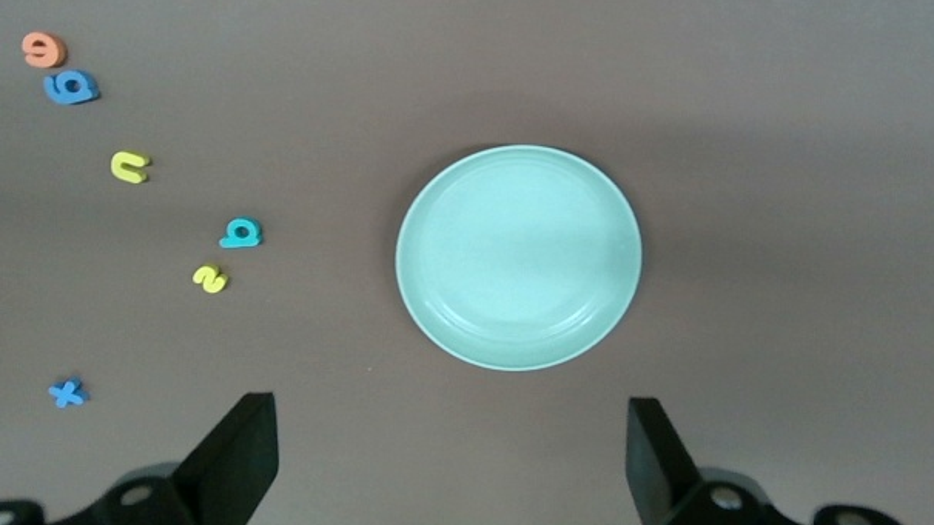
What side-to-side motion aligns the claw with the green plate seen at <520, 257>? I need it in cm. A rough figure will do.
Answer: Right by 3 cm
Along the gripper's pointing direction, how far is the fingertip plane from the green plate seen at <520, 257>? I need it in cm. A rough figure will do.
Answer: 34 cm
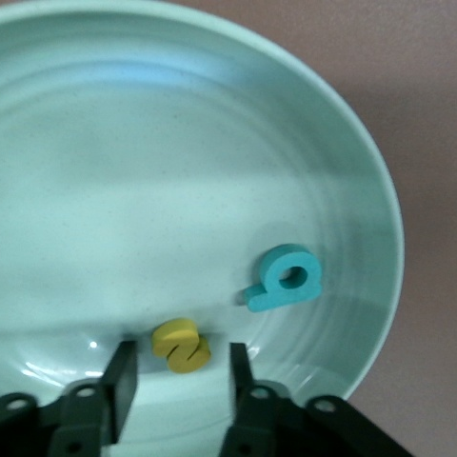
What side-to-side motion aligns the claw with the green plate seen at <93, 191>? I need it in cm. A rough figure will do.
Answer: Left by 3 cm
